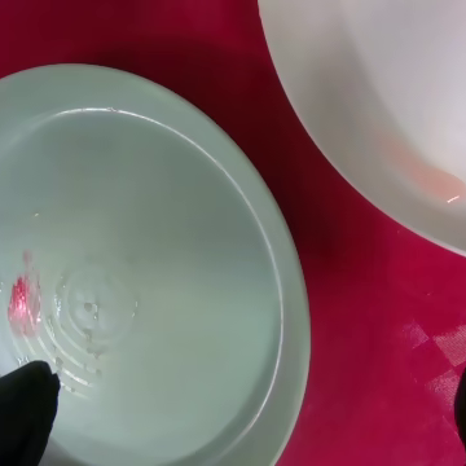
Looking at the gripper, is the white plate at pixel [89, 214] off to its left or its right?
Left.
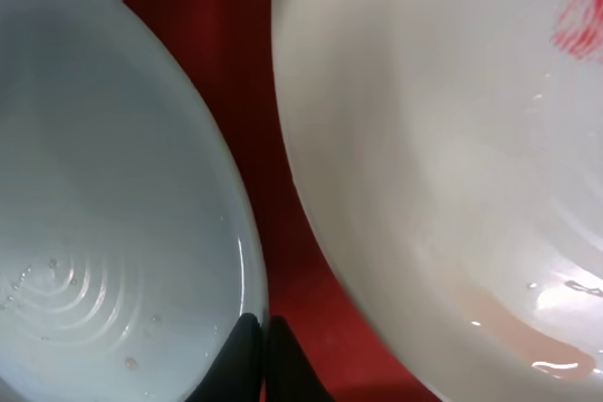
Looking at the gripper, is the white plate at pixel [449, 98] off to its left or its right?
Right.
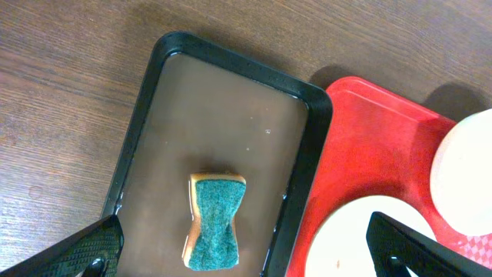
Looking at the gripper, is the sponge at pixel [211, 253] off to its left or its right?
Left.
